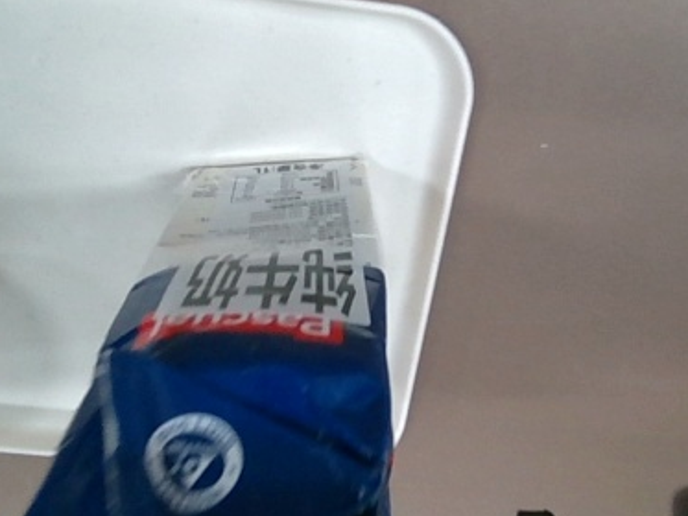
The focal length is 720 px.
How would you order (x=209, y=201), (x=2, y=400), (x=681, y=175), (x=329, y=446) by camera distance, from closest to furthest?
(x=329, y=446), (x=209, y=201), (x=681, y=175), (x=2, y=400)

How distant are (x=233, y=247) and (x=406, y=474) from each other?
223mm

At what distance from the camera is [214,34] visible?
0.271 metres

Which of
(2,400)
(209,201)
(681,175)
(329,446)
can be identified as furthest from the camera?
(2,400)

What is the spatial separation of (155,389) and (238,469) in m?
0.020

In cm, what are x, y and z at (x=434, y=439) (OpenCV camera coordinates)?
(4.6, 9.2, 35.9)

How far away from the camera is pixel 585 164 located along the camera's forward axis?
0.304 meters

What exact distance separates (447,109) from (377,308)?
0.495 ft

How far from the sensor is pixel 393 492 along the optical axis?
0.371m

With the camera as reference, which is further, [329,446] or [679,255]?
[679,255]

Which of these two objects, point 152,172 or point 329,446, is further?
point 152,172

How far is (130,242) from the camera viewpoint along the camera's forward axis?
303 mm

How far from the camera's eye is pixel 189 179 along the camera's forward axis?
0.933 ft

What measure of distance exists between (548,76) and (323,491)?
0.728 feet

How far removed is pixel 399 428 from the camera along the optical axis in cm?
34.9

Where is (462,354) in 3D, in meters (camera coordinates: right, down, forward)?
(0.056, 0.046, 0.339)

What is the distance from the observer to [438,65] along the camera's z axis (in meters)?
0.278

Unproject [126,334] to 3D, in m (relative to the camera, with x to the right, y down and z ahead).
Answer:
(-0.042, 0.015, 0.139)

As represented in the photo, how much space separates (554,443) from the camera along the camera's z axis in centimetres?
36.3

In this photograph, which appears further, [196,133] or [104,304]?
[104,304]

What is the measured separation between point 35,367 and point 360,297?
0.226 m

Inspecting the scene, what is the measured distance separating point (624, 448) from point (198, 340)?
11.93 inches

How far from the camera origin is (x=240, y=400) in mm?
122
